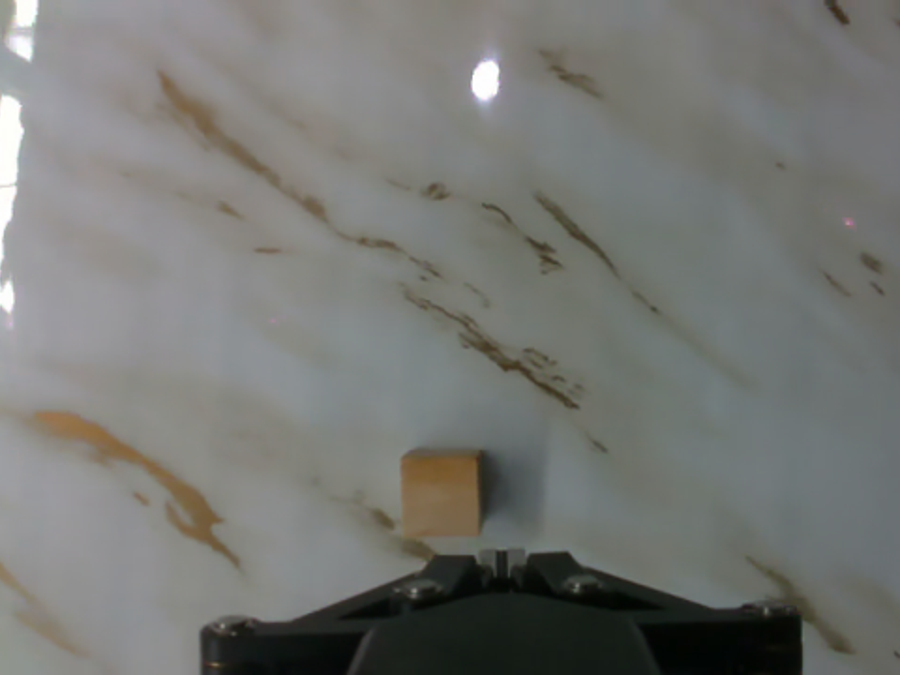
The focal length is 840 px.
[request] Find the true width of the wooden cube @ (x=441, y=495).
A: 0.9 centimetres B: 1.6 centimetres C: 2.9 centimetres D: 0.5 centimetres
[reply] C
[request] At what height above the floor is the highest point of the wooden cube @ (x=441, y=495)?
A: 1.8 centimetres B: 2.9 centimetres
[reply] B
